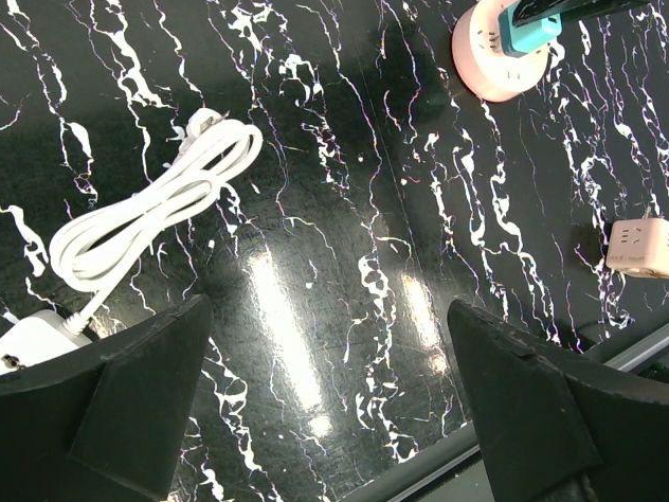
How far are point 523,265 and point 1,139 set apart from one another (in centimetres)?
48.0

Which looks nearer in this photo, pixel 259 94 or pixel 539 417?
pixel 539 417

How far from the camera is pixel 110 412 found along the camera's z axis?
82 mm

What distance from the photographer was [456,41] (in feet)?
1.349

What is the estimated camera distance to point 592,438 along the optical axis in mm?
69

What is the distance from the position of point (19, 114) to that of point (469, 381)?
34.3 cm

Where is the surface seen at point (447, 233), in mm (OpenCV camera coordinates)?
(114, -18, 417)

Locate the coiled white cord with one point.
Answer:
(155, 204)

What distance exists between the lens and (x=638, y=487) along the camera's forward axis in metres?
0.062

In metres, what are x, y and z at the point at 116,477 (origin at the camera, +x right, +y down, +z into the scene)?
(-0.045, 0.047, 0.085)

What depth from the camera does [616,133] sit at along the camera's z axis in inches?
19.94

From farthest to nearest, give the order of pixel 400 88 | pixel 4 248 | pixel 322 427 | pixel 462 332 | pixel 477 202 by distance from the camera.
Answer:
pixel 477 202, pixel 400 88, pixel 322 427, pixel 4 248, pixel 462 332

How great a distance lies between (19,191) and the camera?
0.292m

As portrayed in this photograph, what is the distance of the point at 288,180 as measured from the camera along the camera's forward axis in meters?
0.361

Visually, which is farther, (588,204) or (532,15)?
(588,204)

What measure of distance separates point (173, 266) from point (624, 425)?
0.317 m

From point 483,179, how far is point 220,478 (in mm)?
376

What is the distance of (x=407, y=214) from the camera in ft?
1.317
